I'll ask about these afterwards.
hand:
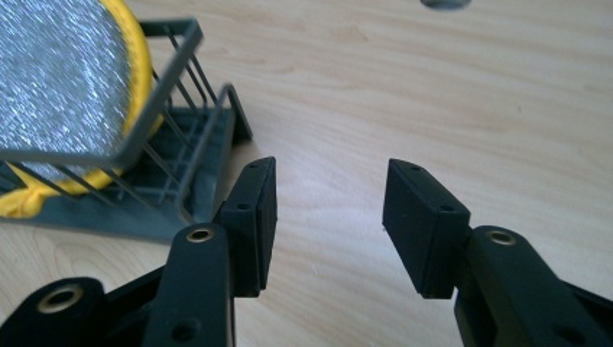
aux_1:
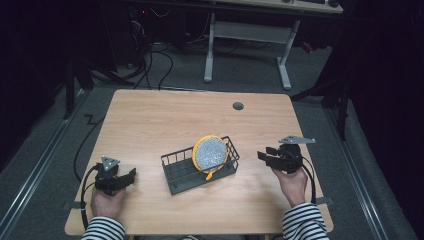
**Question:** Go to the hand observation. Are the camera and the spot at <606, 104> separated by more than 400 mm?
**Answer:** No.

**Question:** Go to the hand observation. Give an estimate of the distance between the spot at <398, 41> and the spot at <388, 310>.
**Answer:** 232 mm.

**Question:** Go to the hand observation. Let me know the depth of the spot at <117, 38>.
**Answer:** 157 mm.

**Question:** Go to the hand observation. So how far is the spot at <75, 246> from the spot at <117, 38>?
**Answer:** 151 mm.

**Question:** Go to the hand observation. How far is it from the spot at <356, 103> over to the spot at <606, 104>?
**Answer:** 174 mm.

